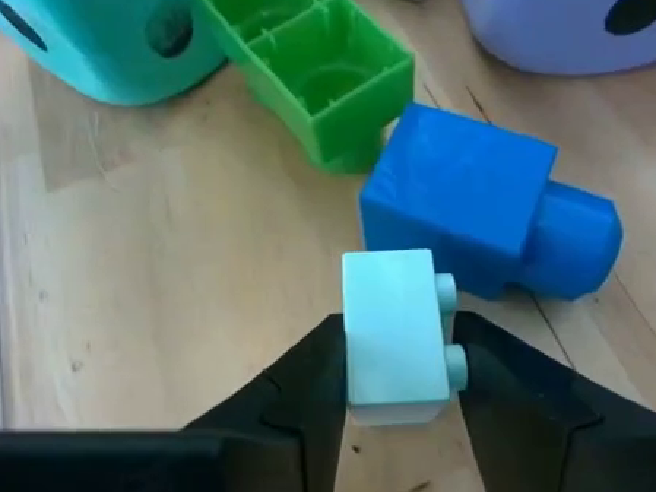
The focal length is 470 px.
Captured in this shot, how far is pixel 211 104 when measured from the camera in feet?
0.547

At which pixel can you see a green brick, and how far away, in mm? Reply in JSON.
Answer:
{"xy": [310, 64], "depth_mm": 129}

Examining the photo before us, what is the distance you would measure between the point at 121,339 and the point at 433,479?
0.090 meters

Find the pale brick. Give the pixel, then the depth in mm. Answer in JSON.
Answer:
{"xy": [395, 336], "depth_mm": 90}

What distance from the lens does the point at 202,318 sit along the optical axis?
0.133m

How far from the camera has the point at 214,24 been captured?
0.135m

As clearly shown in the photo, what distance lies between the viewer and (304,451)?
0.061 m

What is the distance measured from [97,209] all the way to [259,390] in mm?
110

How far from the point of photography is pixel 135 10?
0.443 ft

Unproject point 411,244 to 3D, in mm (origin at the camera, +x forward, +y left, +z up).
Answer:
(113, -20, 0)

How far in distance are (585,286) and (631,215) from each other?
44 millimetres

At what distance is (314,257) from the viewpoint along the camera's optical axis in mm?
137

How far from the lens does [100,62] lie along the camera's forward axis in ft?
0.463

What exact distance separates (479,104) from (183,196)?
0.100m

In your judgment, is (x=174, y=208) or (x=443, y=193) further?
(x=174, y=208)

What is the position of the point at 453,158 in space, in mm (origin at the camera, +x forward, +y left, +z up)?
(108, -29, 20)

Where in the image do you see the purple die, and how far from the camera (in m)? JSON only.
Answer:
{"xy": [607, 16], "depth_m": 0.126}

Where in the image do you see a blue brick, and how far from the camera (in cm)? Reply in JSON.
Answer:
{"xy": [491, 202], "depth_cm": 10.2}

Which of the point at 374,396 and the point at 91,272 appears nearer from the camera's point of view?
the point at 374,396

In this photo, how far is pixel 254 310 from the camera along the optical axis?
13.2 cm

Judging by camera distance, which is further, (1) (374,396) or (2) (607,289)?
(2) (607,289)

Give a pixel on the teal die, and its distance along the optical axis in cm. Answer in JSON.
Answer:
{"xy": [94, 34], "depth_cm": 13.4}
